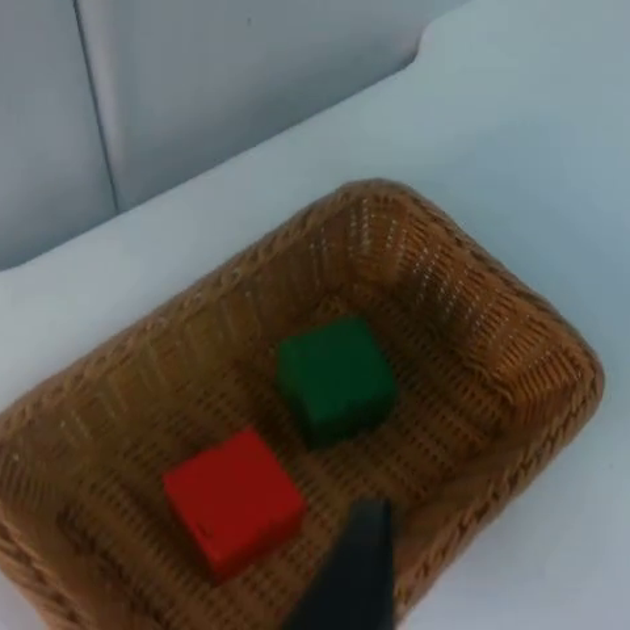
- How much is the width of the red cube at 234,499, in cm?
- 5.1 cm.
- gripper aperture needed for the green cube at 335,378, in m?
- 0.060 m.
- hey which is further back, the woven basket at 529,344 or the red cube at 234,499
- The woven basket.
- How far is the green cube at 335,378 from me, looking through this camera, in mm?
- 415 mm.
